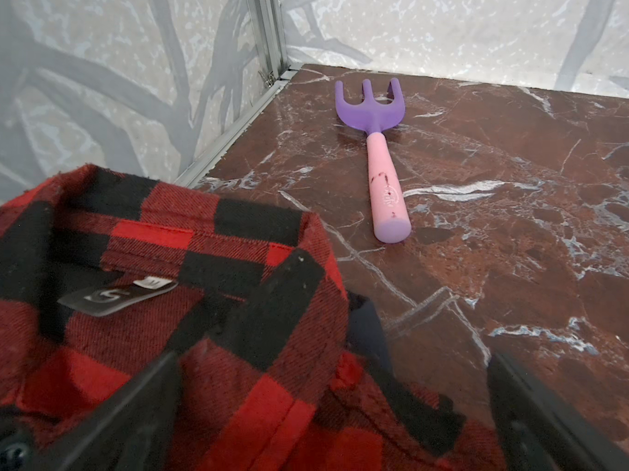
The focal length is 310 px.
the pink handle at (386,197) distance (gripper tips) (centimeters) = 14.3
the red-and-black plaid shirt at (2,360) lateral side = left
